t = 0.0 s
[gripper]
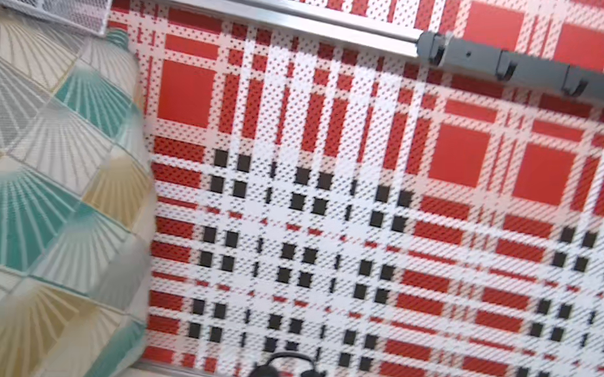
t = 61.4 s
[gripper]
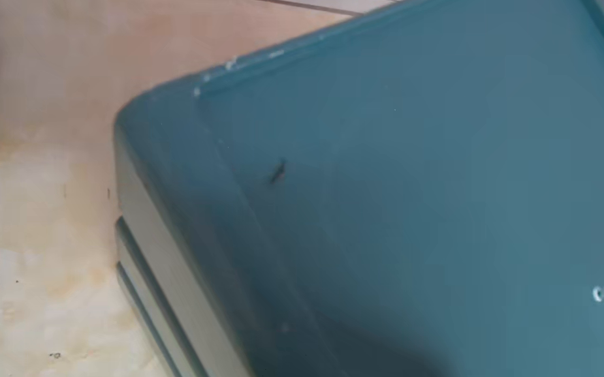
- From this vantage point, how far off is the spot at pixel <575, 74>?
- About 6.0 inches
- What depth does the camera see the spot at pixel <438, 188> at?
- About 4.4 inches
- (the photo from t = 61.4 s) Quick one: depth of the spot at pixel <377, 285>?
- About 3.8 inches
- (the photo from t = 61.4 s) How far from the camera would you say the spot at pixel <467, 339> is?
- About 4.0 inches
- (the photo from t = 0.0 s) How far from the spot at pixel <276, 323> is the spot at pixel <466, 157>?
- About 13.4 inches
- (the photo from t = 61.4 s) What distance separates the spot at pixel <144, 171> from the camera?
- About 3.4 inches
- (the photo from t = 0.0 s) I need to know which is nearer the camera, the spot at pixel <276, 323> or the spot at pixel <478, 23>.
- The spot at pixel <478, 23>
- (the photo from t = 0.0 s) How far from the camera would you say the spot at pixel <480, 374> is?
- About 24.7 inches
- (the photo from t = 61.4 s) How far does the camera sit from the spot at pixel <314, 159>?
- About 3.9 inches
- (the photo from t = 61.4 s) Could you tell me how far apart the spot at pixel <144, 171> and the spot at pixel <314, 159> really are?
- About 1.4 inches
